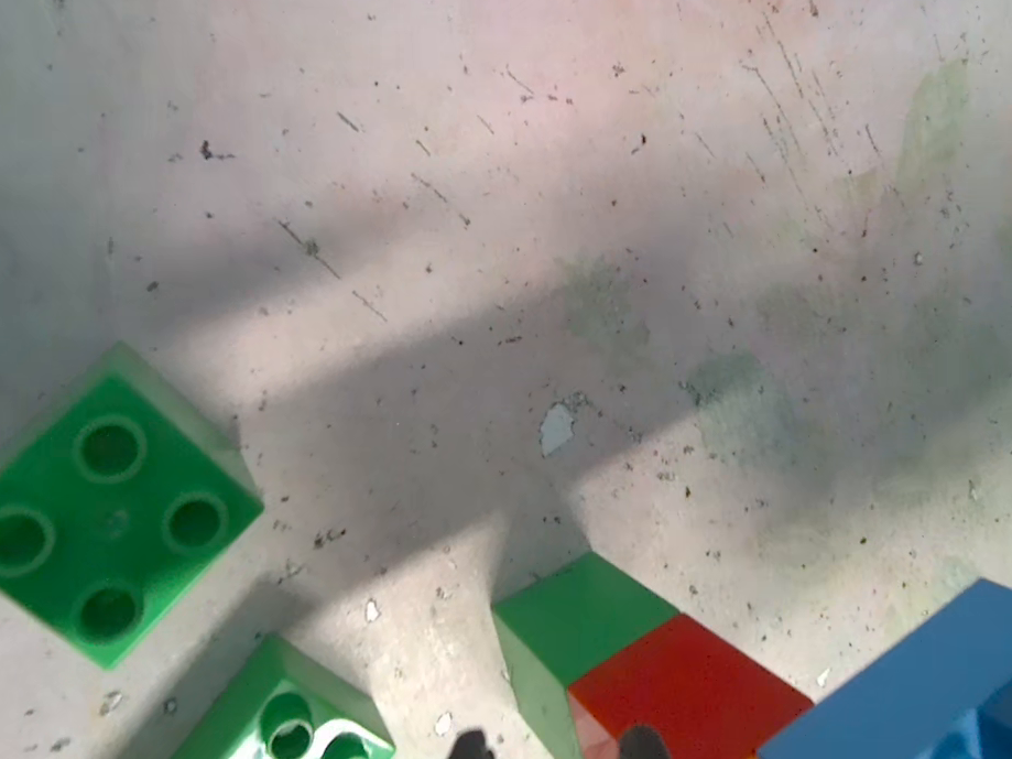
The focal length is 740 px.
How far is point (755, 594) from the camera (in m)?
0.229
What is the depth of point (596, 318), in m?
0.193
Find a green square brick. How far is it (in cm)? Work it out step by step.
Position in the image: (113, 499)
Opposite edges: (22, 435), (186, 589)
Size in the image = √((186 − 22)² + (589 − 435)²) = 225 px
Physical size ≈ 3.2 cm
Distance from the camera = focal length × physical size ÷ size in the image = 740 × 3.2 ÷ 225 = 10.5 cm
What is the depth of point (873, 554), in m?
0.255
